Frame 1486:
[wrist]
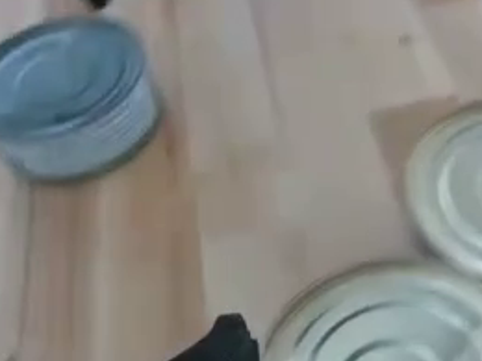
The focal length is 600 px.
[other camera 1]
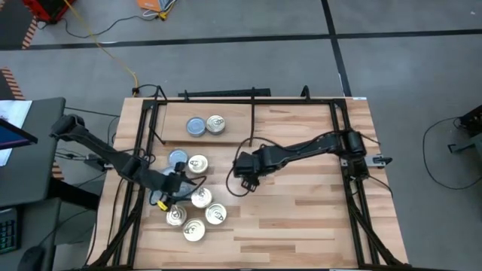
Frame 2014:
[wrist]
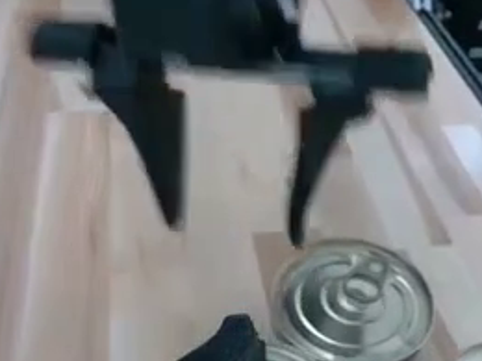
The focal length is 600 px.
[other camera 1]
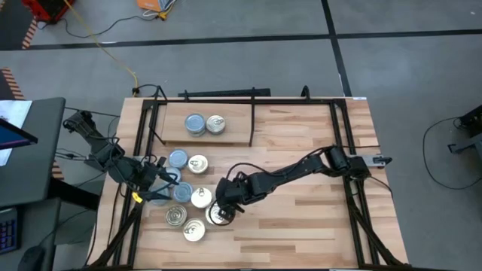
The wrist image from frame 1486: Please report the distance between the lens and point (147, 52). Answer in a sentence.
The z-distance from the camera to point (147, 52) is 36.2 cm.

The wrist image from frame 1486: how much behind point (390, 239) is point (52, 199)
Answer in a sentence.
Point (52, 199) sits deeper in the scene than point (390, 239), by 5.6 cm.

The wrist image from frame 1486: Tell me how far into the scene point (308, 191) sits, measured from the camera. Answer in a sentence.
The range from the camera to point (308, 191) is 27.2 cm.

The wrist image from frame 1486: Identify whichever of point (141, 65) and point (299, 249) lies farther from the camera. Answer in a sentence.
Ranking point (141, 65) and point (299, 249) by depth, the farther comes out as point (141, 65).

